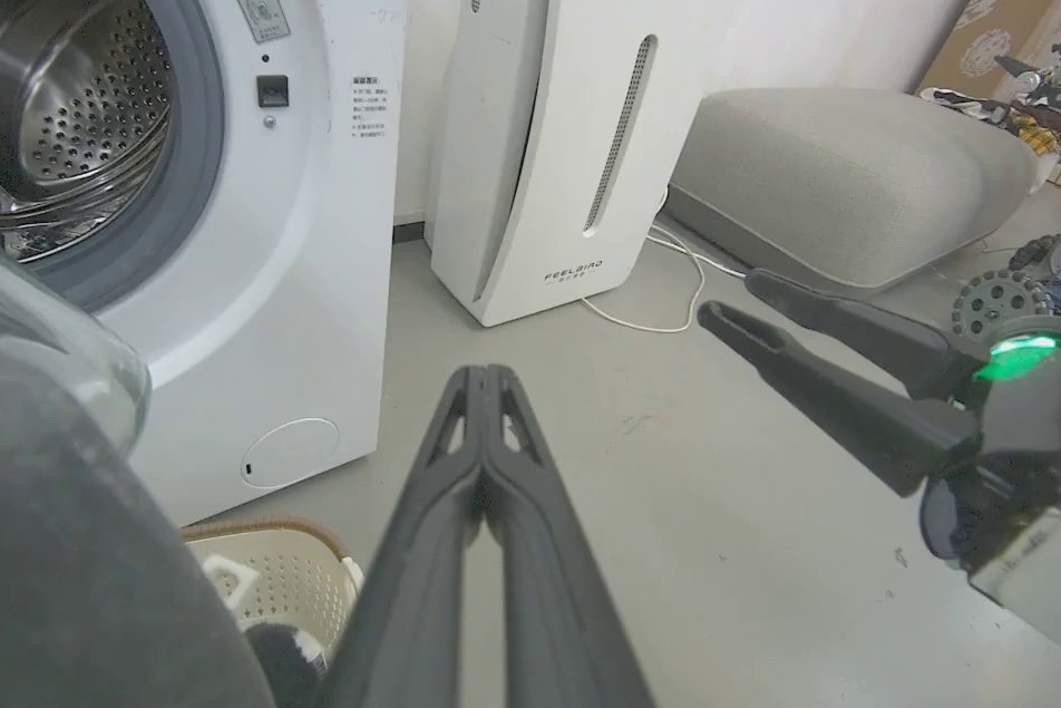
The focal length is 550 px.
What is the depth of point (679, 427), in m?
0.891
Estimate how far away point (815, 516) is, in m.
0.793
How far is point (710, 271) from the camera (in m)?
1.297
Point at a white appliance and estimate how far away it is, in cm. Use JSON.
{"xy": [592, 36], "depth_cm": 68.5}
